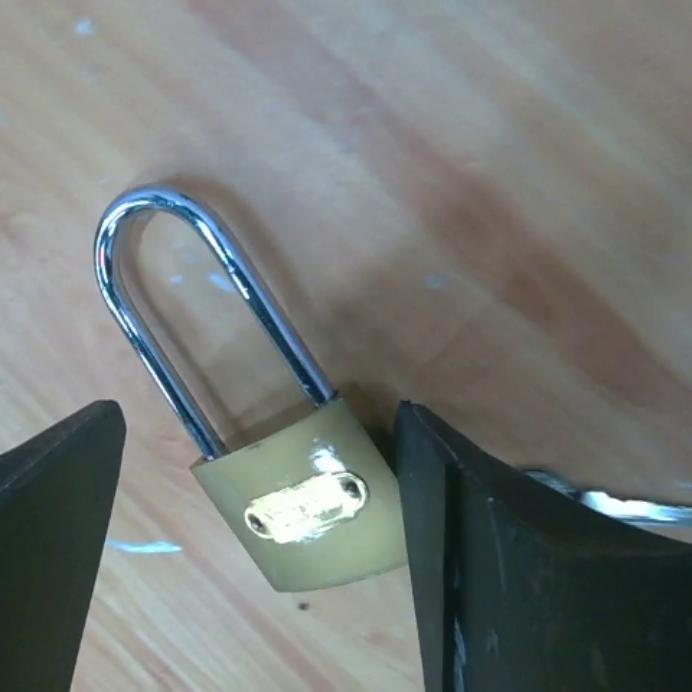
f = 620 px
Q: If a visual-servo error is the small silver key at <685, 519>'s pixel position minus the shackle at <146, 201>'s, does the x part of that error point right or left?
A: Right
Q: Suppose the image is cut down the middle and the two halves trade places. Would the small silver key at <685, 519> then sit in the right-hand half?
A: No
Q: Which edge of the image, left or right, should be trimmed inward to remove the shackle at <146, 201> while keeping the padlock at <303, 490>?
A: Left
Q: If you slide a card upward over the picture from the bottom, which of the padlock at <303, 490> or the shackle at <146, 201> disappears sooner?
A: The padlock
